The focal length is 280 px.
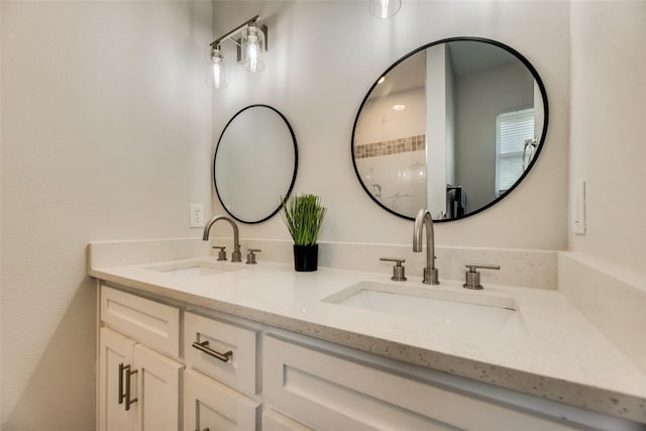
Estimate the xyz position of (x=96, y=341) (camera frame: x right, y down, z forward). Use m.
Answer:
(-0.90, 0.50, 1.10)

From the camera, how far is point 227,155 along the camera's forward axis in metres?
1.50

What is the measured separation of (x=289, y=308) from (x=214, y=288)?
288mm

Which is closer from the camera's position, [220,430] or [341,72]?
[220,430]

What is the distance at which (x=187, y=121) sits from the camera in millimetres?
1450

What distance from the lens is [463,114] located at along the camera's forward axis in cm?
90

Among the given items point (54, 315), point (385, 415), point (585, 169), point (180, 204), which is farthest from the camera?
point (180, 204)

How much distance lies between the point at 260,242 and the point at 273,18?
1.10 meters

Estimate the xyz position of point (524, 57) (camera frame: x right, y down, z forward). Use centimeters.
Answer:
(60, -47, 83)

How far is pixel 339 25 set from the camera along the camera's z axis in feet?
3.82

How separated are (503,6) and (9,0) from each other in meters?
1.61

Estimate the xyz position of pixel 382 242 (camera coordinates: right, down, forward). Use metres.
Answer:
(0.22, 0.10, 1.04)

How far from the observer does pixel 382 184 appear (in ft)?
3.44

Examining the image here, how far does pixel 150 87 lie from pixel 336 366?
1.44 m

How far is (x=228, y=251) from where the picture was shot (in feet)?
4.79

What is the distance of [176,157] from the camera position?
55.0 inches

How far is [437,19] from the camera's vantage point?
0.97m

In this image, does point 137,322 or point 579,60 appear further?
point 137,322

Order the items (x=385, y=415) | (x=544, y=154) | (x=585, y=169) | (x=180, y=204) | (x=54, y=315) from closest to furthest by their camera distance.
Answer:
(x=385, y=415)
(x=585, y=169)
(x=544, y=154)
(x=54, y=315)
(x=180, y=204)

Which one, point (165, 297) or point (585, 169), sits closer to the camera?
point (585, 169)

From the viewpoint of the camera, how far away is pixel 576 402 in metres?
0.33

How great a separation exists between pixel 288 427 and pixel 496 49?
1162 millimetres

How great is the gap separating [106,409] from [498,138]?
5.45 feet
